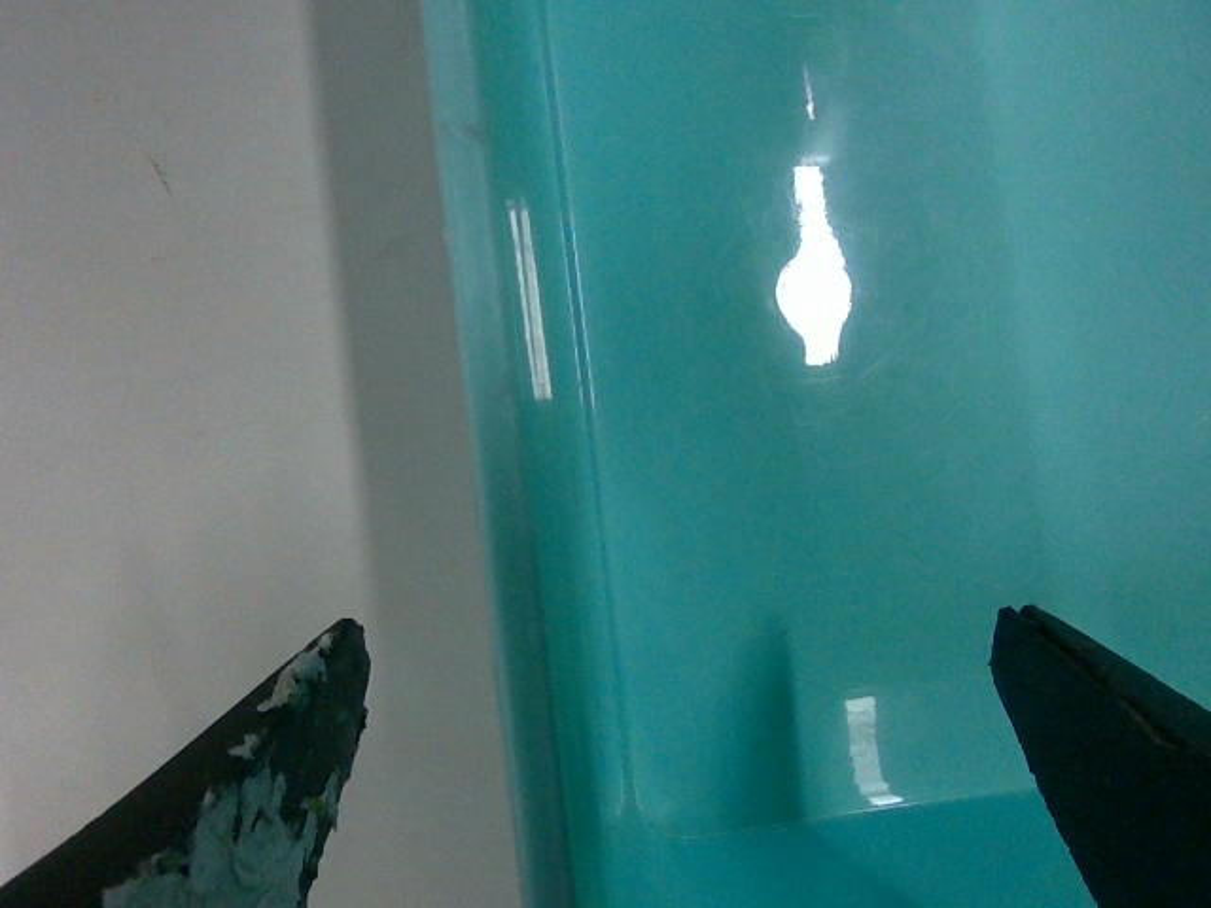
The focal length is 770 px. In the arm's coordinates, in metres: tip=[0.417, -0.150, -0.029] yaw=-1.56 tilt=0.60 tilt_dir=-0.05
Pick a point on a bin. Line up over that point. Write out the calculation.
Bin: pixel (812, 473)
Where the gripper would land: (657, 598)
Offset right in the image ≈ 0.033 m
Offset up in the image ≈ 0.025 m
Image right, in the arm's axes = (cos(yaw), sin(yaw)) = (cos(-1.56), sin(-1.56)) = (0.011, -1.000)
Image up, in the arm's axes = (-sin(yaw), cos(yaw)) = (1.000, 0.011)
Move = offset right · image right + offset up · image up = 0.033 · (0.011, -1.000) + 0.025 · (1.000, 0.011) = (0.025, -0.033) m
Goal = tip + move = (0.417, -0.150) + (0.025, -0.033) = (0.442, -0.183) m
Distance to move = √(0.025² + (-0.033)²) = 0.041 m
Lined up to begin with (within 0.02 m)? 0.041 ≥ 0.02, so no
